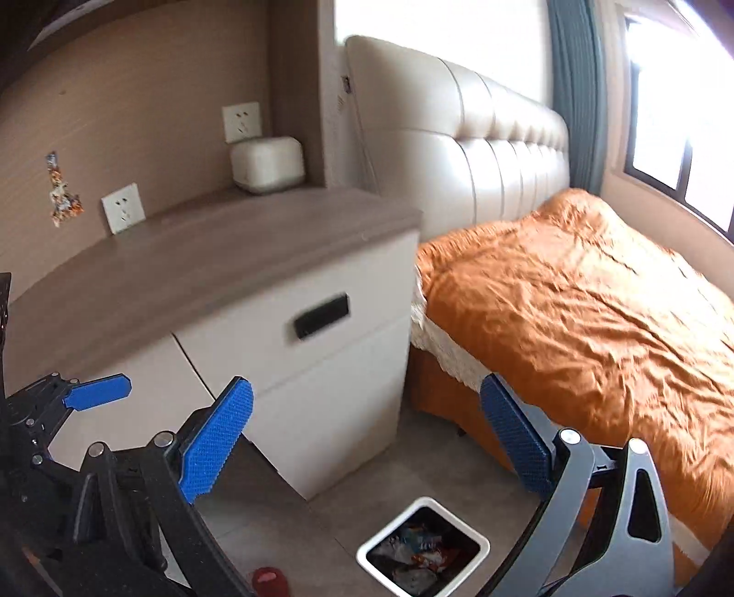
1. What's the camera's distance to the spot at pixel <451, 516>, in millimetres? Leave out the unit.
437
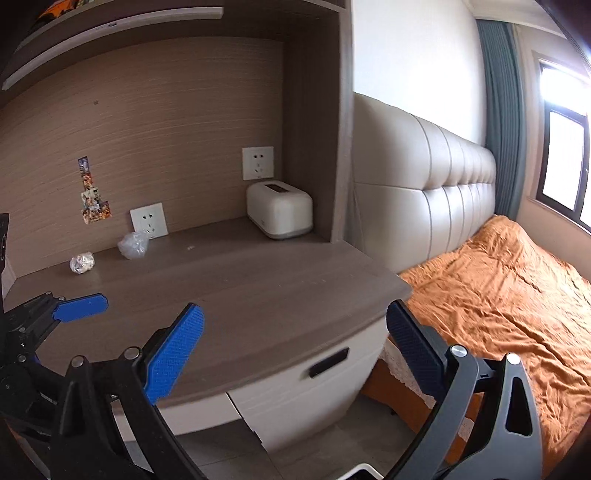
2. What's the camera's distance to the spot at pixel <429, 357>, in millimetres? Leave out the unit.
68
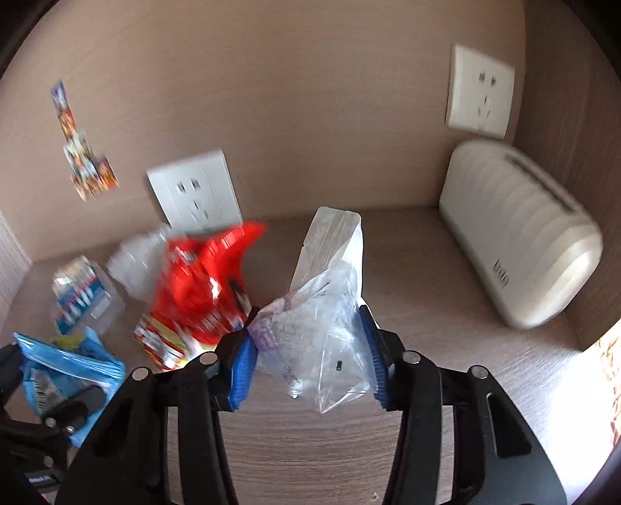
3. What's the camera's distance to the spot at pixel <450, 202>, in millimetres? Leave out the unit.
208
